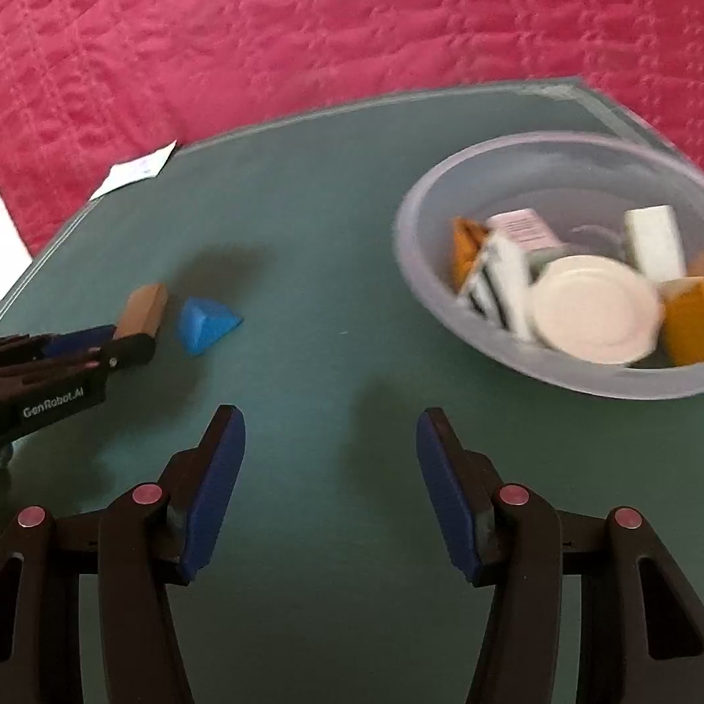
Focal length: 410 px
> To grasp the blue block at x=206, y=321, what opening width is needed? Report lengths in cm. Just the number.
3
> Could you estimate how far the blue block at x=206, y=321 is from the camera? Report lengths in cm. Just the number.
23
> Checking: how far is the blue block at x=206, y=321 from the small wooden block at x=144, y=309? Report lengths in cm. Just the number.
6
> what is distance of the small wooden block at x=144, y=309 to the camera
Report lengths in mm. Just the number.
257
